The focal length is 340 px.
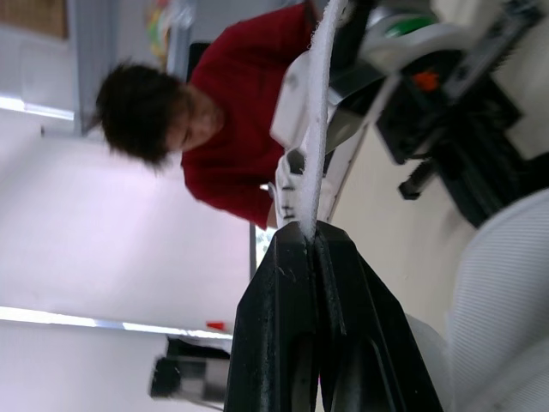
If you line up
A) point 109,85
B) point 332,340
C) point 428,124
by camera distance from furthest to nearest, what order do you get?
point 109,85 > point 428,124 > point 332,340

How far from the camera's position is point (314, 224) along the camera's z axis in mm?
82

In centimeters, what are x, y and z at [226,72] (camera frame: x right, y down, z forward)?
(-12.9, -35.2, 87.8)

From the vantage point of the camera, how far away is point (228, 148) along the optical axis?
0.899 m

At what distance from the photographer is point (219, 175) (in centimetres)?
91.7

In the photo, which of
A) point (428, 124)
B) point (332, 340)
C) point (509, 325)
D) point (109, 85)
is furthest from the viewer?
point (109, 85)

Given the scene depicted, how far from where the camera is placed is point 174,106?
0.821 metres

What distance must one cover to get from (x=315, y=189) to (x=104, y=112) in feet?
2.825

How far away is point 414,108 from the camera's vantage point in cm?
15.6

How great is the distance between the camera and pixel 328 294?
0.212 feet

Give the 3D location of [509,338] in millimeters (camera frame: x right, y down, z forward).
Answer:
(59, 33, 84)

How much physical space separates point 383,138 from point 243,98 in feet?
2.505

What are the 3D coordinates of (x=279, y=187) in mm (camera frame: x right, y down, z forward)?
(6, -29, 496)

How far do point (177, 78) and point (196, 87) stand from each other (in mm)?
66

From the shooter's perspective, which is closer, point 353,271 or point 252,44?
point 353,271

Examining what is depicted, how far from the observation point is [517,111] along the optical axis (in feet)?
0.492

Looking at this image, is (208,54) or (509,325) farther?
(208,54)

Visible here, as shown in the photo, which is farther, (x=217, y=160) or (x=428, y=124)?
(x=217, y=160)

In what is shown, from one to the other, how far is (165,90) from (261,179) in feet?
1.078

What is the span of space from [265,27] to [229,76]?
15.4 centimetres

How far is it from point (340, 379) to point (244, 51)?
92.4 centimetres

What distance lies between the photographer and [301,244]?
7.4 cm

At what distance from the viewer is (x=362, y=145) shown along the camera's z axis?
16.27 inches
